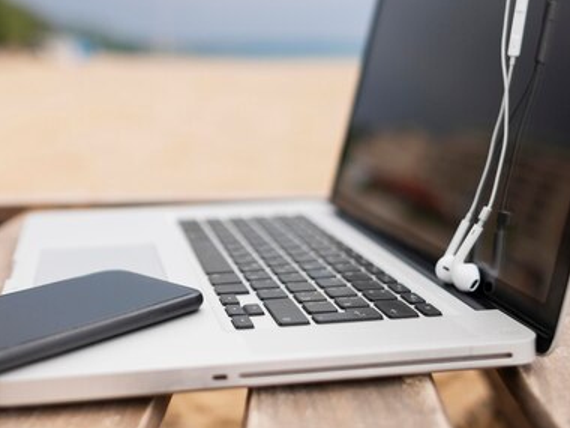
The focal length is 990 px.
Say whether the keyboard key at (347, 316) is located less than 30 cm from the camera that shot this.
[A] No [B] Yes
A
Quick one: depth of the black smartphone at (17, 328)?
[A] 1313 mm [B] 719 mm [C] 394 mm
C
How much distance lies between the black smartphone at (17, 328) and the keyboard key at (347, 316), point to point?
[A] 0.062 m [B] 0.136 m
B
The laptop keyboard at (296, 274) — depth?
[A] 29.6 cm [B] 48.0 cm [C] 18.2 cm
B
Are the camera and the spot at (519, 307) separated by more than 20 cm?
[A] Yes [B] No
A
